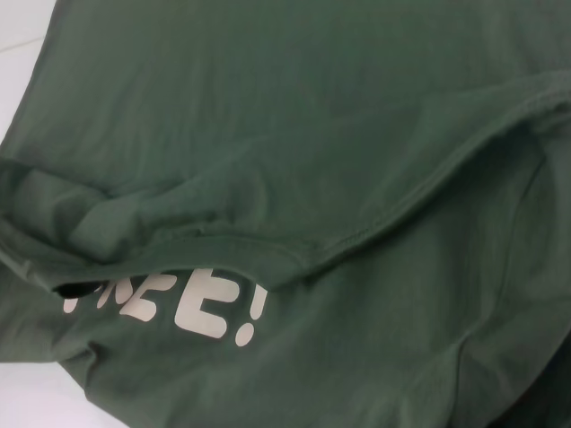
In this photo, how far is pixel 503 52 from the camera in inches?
10.75

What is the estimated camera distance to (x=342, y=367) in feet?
0.839

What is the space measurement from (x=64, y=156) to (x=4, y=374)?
0.576ft

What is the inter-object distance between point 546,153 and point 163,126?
10.18 inches

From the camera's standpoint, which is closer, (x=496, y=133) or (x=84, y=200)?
(x=496, y=133)

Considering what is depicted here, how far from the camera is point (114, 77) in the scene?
1.506 feet

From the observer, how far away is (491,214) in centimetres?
24.8

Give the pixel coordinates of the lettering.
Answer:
[190, 310]

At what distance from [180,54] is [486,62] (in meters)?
0.236

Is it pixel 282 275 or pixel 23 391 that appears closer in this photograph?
pixel 282 275

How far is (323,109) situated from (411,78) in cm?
5.4

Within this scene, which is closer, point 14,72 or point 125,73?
point 125,73

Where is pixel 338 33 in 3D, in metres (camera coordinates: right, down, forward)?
(0.032, -0.111, 0.337)

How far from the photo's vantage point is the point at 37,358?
37.9cm

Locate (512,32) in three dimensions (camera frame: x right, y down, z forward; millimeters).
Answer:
(113, -91, 274)

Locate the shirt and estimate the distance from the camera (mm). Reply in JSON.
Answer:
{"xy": [312, 106], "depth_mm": 327}

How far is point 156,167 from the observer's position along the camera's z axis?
38.6cm

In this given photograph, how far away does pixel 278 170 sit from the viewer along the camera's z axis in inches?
12.42

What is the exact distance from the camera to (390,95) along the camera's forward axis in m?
0.299
